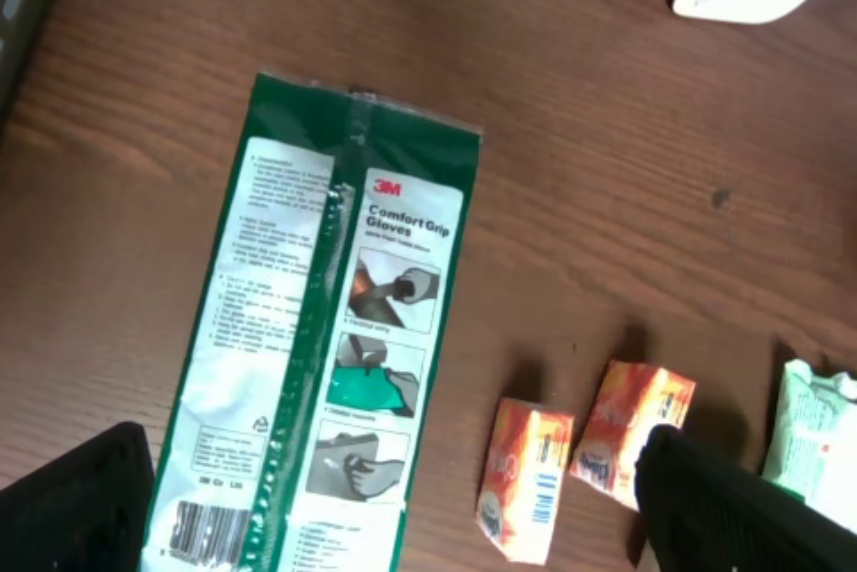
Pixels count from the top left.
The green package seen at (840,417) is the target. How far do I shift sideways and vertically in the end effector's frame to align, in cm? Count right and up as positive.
[27.8, -17.6]
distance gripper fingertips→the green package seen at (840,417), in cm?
38.7
